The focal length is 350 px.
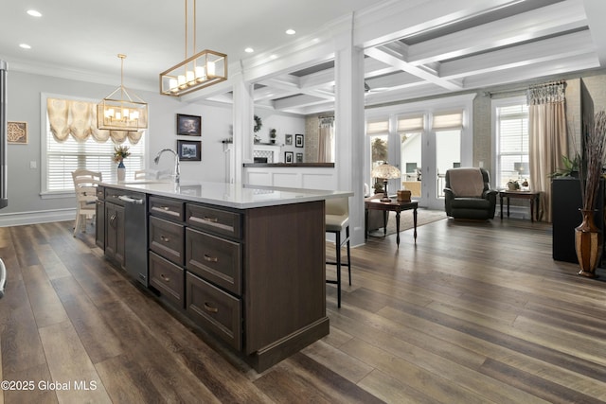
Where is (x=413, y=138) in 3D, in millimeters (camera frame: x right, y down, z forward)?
(2708, -1558, 8664)

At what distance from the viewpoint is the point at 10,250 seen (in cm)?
428

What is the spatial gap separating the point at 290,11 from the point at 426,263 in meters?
3.33

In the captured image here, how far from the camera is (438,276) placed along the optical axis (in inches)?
129

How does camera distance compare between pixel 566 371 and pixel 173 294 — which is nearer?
pixel 566 371

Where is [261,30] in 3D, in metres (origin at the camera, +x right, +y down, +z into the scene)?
(-0.56, -2.35, 4.84)

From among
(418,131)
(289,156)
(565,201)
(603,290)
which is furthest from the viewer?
(289,156)

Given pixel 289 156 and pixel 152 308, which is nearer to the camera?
pixel 152 308

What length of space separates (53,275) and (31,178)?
4076mm

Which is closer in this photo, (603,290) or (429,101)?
(603,290)

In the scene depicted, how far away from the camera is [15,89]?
6.07 meters

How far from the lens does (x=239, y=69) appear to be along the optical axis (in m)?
6.30

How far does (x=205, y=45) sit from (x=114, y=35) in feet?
4.13

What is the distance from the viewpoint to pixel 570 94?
20.4 feet

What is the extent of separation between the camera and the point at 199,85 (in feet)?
12.8

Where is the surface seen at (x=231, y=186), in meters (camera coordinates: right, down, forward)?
(-0.57, -0.12, 2.84)

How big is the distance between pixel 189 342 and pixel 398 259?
2.51 m

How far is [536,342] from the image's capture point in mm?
2018

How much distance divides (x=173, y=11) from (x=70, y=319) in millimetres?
3631

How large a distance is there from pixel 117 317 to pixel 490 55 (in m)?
6.48

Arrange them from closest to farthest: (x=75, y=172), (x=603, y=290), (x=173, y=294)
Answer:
(x=173, y=294) < (x=603, y=290) < (x=75, y=172)

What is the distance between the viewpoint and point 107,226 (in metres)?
3.63

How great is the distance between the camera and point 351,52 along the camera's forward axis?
14.5 feet
